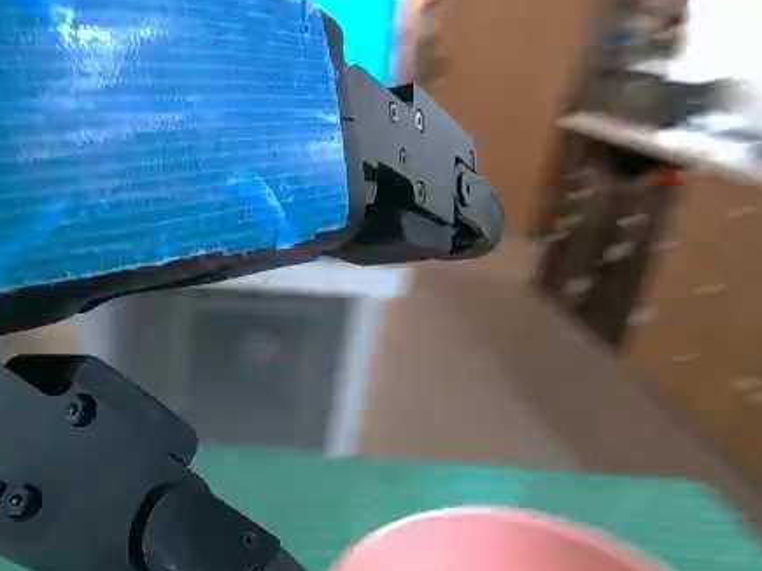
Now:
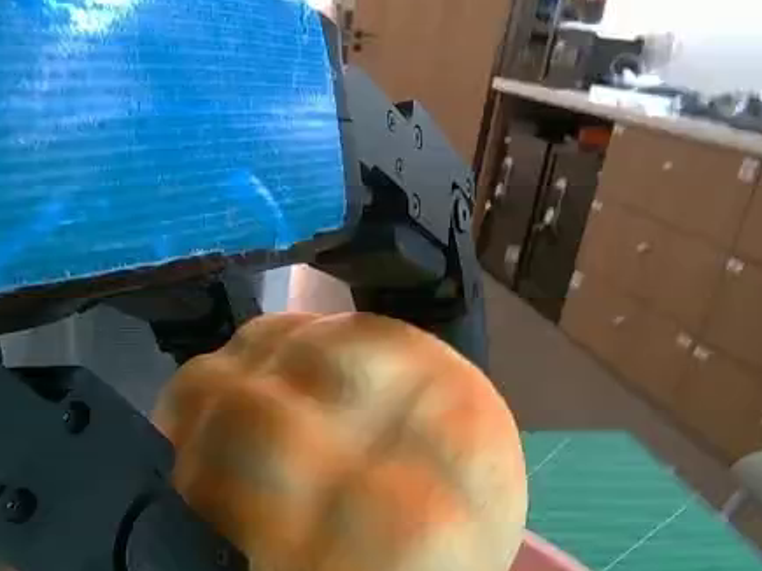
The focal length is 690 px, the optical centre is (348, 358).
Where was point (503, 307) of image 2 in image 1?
[564, 336]
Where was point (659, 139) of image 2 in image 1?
[727, 184]
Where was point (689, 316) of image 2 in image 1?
[756, 359]
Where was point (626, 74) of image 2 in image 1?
[697, 117]
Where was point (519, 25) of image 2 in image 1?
[589, 61]
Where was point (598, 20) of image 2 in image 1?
[668, 60]
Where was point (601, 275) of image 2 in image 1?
[667, 314]
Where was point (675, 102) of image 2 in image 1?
[750, 147]
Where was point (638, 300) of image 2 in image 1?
[701, 339]
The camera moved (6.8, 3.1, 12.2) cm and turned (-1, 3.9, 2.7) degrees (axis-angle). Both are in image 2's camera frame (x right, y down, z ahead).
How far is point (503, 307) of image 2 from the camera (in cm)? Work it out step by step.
In image 1: (564, 336)
Lens distortion: small
Corrected for the turn = (564, 336) rotated by (1, -3.9, -2.7) degrees = (512, 316)
Shift in x = 512 - 503 = 9 px, too small to triangulate
Depth: about 267.6 cm
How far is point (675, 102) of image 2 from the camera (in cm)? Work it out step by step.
In image 1: (750, 147)
Lens distortion: small
Corrected for the turn = (750, 147) rotated by (1, -3.9, -2.7) degrees = (681, 124)
Shift in y = 124 - 102 = 22 px
Pixels from centre = 124 - 358 = -234 px
Depth = (focal length * move down - pixels from centre * move ahead) / shift = (690 * 3.1 - (-234) * 12.2) / 22 = (2139 - (-2854.8)) / 22 = 4993.8 / 22 = 227.0 cm
